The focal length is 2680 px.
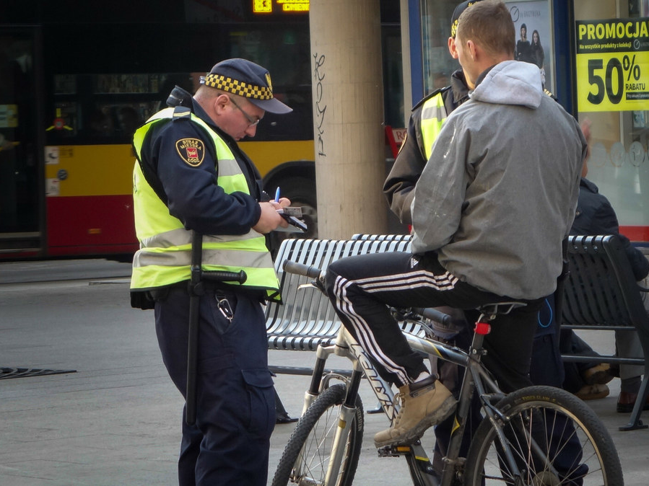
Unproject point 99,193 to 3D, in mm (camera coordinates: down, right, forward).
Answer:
(-553, -2509, 29962)

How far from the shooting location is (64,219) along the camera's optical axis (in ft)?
98.3

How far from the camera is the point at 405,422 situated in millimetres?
8307

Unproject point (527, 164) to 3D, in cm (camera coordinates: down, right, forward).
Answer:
(-24, 61, 804)

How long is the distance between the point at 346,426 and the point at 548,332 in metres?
1.13

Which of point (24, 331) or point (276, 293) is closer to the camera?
point (276, 293)

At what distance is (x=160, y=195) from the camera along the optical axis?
8.64 m

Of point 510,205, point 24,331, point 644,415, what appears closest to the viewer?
point 510,205

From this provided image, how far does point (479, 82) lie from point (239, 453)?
4.60ft

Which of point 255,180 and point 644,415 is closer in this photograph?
point 255,180

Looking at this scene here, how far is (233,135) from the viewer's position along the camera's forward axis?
8919mm

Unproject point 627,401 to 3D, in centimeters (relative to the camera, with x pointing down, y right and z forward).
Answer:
(81, 156, 1380)

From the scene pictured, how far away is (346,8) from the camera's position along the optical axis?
23.9 metres

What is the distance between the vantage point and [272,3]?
102 feet

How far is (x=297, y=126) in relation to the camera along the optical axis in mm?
31045

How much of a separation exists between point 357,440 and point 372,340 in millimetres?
577

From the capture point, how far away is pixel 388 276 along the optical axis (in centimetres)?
824

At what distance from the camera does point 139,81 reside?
99.1 ft

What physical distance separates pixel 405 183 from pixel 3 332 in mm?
13172

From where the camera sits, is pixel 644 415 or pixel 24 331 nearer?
pixel 644 415

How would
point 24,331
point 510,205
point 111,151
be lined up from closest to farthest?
point 510,205
point 24,331
point 111,151

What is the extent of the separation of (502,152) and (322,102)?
648 inches

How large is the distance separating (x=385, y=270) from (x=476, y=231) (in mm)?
354
